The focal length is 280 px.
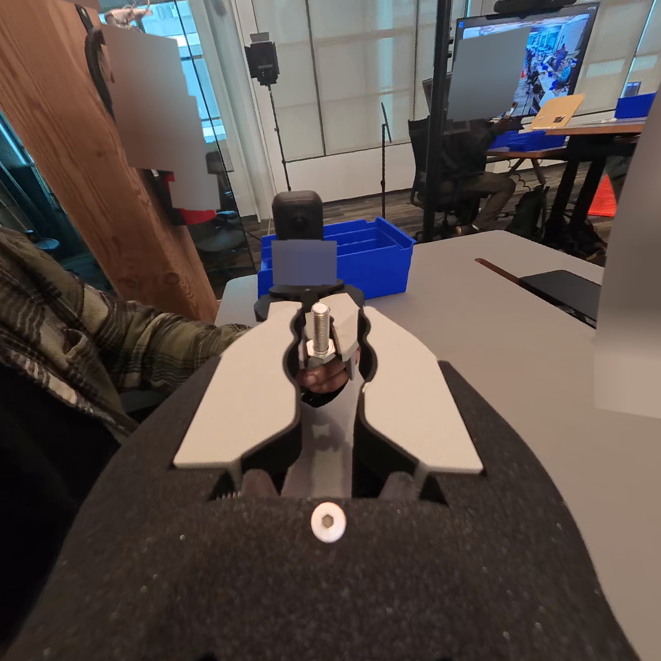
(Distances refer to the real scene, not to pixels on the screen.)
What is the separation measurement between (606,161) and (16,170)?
17.714ft

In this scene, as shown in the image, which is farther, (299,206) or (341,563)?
(299,206)

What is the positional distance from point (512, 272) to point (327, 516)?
652mm

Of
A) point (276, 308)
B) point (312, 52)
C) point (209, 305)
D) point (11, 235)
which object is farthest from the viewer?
point (312, 52)

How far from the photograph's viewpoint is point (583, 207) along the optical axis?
1.969 metres

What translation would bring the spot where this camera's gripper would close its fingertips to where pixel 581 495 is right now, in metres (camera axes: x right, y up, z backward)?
(0.212, -0.148, -0.090)

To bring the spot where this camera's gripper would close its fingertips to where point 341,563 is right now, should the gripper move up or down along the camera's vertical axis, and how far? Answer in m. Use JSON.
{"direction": "down", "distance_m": 0.046}

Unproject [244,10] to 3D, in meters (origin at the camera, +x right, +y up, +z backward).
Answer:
(-1.077, 3.993, -3.464)

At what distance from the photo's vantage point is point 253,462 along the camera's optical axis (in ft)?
0.210

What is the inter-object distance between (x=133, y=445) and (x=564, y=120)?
306.4 cm

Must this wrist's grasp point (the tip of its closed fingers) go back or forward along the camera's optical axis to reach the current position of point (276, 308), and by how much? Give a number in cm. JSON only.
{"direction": "forward", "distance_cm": 8.2}

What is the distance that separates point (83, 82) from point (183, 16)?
4.533 metres

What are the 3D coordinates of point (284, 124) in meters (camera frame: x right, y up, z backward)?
(-0.706, 3.158, -4.257)

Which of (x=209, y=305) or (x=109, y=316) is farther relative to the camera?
(x=209, y=305)

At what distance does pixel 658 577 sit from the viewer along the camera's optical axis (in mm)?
189

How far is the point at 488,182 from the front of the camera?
2155mm

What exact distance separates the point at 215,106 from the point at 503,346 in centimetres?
490.5

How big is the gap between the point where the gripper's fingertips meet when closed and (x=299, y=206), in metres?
0.141

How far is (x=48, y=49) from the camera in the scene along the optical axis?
46.8cm

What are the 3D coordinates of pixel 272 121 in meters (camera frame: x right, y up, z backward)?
(-0.861, 3.093, -4.094)

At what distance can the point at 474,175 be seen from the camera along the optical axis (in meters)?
2.134

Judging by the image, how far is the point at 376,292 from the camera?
1.767 feet

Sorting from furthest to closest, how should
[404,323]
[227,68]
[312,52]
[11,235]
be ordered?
[312,52] → [227,68] → [404,323] → [11,235]

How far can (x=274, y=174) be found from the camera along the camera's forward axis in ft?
14.557

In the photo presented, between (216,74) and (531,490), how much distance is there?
5.099 metres

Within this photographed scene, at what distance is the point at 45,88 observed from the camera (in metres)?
0.492

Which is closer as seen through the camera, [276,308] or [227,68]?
[276,308]
